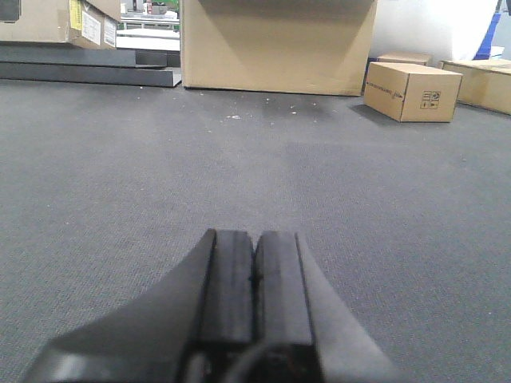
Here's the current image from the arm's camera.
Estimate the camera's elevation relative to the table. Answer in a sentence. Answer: It's 20.2 cm up.
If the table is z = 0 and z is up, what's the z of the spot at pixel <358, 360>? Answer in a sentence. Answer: It's 14.8 cm up.
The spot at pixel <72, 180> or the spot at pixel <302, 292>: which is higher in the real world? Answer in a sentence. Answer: It's the spot at pixel <302, 292>.
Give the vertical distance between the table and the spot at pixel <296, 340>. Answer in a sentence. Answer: It's 14.4 cm up.
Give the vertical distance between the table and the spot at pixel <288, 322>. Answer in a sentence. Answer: It's 14.3 cm up.
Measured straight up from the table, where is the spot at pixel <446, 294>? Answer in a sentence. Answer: Its height is 0.0 cm.
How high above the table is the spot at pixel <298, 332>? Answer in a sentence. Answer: Its height is 14.4 cm.
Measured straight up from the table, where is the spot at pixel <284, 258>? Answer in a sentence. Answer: Its height is 14.2 cm.
